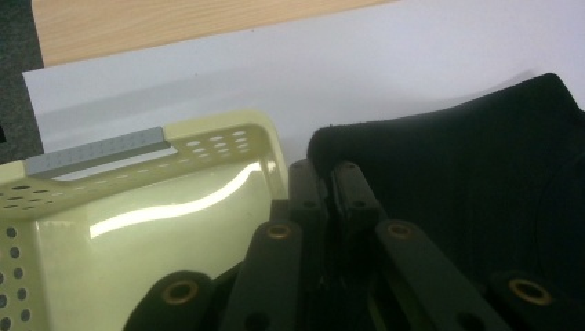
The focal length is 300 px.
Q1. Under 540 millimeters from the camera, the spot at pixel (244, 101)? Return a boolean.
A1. true

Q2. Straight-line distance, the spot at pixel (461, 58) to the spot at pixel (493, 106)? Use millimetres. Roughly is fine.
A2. 60

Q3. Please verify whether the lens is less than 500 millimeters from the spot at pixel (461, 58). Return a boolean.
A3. true

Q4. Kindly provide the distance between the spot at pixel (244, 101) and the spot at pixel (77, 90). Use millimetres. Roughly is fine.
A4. 144

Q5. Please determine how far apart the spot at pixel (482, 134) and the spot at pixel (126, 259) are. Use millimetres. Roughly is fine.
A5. 331

